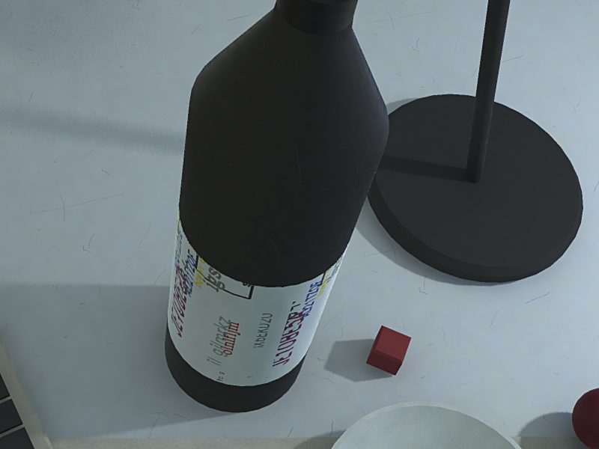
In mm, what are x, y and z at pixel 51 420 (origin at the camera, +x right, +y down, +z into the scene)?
(-146, 115, 566)

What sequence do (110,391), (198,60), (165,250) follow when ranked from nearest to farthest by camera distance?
(110,391) → (165,250) → (198,60)

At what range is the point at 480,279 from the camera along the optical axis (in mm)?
660

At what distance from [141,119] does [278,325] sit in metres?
0.26

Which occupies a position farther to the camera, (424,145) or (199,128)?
(424,145)

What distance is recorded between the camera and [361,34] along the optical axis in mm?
783

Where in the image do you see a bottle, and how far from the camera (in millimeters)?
(269, 200), 401 millimeters

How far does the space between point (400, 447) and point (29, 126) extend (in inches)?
13.29

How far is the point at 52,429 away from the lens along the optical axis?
563 millimetres

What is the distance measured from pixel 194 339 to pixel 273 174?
16.7 centimetres

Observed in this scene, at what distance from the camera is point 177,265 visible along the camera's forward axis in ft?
1.64

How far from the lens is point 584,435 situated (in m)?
0.59

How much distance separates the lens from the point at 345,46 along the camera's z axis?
1.226 ft

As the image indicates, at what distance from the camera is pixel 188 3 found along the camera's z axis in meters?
0.77

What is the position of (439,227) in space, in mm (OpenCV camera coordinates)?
(97, 2, 667)

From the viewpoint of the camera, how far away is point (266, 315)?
48.3 centimetres

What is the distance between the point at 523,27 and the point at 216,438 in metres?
0.45

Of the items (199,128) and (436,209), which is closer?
(199,128)
